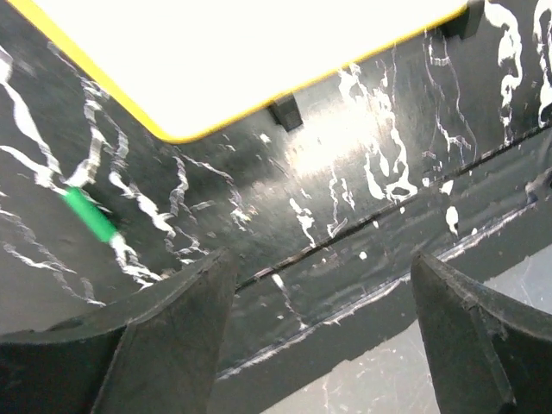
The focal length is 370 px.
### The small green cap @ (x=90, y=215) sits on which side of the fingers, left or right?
left

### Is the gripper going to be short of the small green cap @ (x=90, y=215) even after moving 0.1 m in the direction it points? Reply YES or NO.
NO

